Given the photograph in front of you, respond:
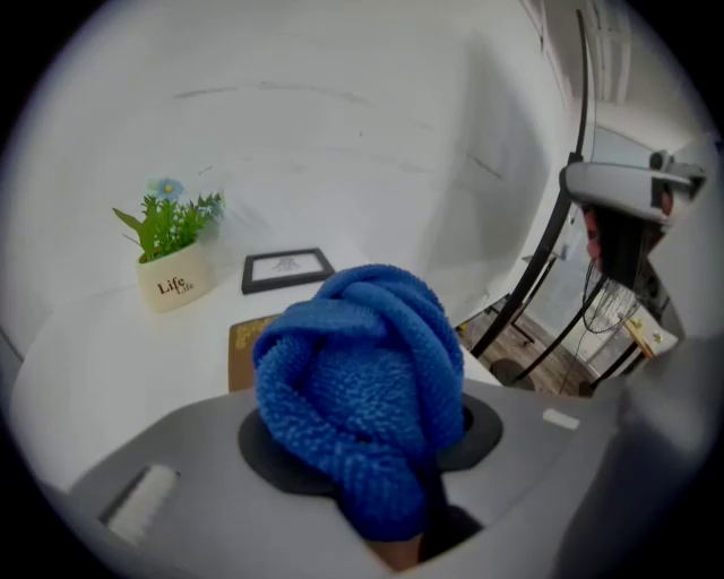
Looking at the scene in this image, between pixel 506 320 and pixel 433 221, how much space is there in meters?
0.39

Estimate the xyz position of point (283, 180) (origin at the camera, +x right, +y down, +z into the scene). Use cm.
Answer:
(-14.3, -19.1, 25.5)

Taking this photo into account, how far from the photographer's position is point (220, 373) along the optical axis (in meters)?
0.13

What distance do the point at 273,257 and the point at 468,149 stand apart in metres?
0.62

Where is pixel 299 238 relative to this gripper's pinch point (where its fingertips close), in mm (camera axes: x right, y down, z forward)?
(-143, -157, 223)

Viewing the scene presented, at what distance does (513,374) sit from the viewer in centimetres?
94.0

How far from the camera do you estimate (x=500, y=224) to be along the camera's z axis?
2.364 feet

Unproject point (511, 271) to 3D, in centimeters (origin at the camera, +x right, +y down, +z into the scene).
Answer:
(143.1, -15.4, 134.7)

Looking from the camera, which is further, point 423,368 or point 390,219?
point 390,219

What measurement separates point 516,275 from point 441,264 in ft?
5.45

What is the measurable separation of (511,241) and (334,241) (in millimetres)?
1234

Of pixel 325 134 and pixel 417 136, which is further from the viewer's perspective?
pixel 417 136

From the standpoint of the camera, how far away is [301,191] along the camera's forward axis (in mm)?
282

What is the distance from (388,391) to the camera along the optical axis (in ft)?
0.19

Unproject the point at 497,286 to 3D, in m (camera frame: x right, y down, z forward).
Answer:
(1.189, -0.010, 1.302)

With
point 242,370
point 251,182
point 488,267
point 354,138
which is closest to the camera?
point 242,370

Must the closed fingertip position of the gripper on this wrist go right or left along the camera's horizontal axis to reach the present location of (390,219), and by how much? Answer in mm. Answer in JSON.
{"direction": "right", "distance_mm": 59}

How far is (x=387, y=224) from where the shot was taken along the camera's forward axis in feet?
1.37

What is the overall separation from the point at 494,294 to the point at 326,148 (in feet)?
5.79

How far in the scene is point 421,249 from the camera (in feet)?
1.75

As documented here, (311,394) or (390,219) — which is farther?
(390,219)

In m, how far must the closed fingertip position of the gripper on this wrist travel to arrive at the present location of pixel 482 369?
0.15

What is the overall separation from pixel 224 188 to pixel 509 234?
4.351 ft

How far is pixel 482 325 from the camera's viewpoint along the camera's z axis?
1349 mm

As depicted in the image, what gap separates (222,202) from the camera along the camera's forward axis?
223 millimetres

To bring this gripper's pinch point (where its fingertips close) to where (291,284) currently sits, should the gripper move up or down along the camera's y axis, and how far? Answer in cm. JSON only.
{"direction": "up", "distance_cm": 5.9}

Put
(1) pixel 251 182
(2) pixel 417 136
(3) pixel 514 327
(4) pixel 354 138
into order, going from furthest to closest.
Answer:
(3) pixel 514 327 → (2) pixel 417 136 → (4) pixel 354 138 → (1) pixel 251 182
